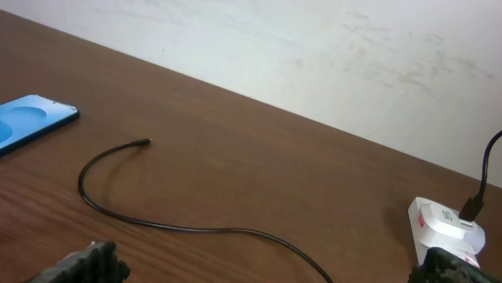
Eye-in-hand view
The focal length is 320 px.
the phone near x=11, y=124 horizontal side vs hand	left
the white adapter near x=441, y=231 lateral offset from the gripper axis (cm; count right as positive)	18.2
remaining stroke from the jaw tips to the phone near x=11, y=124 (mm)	266
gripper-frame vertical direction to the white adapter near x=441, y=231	down
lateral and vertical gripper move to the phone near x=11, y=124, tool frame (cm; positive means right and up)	(-30.4, -6.0)
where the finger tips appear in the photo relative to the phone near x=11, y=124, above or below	below
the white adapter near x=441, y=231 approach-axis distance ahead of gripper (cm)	20.1
